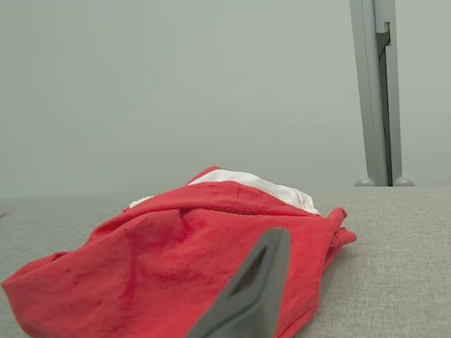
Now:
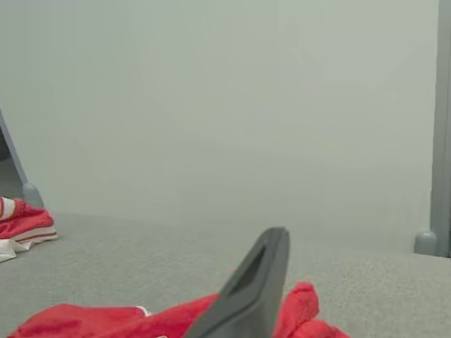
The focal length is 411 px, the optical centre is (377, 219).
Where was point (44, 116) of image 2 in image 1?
out of view
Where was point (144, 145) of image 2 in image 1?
[76, 131]
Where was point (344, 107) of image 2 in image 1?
[271, 67]
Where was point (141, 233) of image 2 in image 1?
[84, 200]
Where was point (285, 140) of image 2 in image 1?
[219, 107]
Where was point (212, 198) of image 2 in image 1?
[154, 175]
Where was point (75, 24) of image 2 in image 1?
out of view
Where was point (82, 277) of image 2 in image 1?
[32, 238]
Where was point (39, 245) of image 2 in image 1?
out of view
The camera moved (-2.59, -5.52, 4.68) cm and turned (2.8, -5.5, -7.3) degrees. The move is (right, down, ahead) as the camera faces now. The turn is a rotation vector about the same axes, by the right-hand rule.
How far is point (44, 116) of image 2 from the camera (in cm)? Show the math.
Match in image 1: out of view, so can't triangulate
Depth by eye ~ 85.1 cm
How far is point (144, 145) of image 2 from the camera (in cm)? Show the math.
Match in image 1: (76, 131)
Lens distortion: too large to triangulate
Depth by eye ~ 80.4 cm
